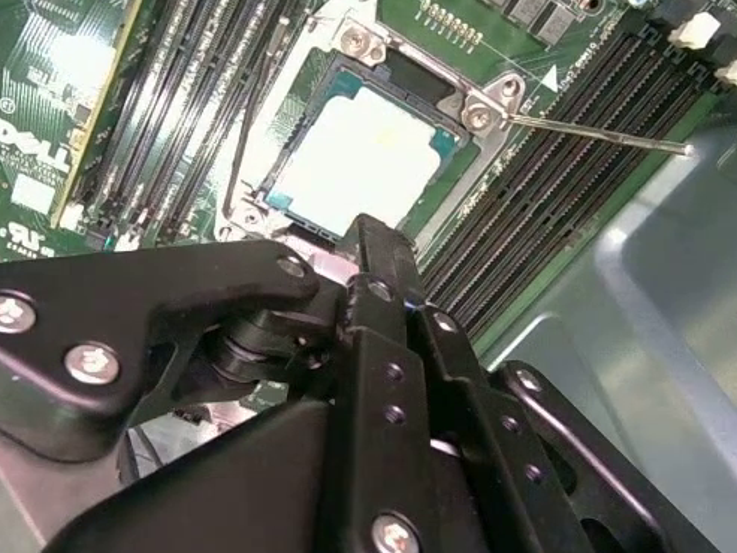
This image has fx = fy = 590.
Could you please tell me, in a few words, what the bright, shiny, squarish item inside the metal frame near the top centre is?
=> A computer processor (CPU)
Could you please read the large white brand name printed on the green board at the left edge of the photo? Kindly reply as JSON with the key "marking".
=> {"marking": "DELL"}
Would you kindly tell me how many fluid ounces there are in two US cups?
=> There are 16 US fluid ounces in two US cups.
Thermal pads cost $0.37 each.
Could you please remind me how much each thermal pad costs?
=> Each thermal pad costs $0.37.
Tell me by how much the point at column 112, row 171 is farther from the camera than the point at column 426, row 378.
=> About 8.5 cm.
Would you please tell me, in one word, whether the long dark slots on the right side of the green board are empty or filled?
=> Empty
